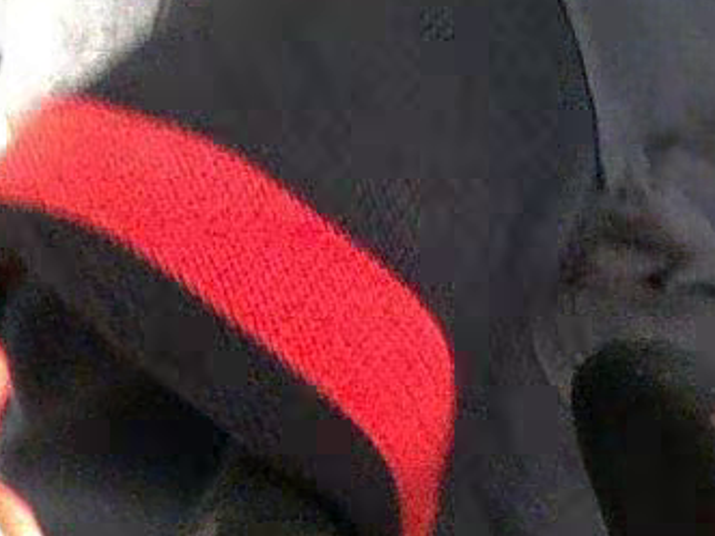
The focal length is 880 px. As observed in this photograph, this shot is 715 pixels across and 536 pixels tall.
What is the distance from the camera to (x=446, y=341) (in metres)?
0.08

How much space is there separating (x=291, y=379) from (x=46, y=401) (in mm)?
31

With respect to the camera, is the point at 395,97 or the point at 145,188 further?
the point at 395,97

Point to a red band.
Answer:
[285,298]

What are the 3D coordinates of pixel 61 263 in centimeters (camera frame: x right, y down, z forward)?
(-2.5, 0.0, 7.3)

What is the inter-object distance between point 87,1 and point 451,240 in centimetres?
88.1

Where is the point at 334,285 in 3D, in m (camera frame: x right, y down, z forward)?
(-0.002, 0.002, 0.076)

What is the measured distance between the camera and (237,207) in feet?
0.25

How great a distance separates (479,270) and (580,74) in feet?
0.16

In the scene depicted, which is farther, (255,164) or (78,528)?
(78,528)

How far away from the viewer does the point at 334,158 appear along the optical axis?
0.09 metres

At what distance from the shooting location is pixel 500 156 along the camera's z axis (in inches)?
4.28

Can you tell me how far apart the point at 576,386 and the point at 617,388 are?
0.048ft

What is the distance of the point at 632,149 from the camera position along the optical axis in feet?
0.48

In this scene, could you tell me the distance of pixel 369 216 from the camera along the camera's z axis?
0.09 meters

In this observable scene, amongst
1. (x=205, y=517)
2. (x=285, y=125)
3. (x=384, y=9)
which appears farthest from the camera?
(x=384, y=9)

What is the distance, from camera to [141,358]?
2.91 inches

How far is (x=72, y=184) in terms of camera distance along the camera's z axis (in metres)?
0.07
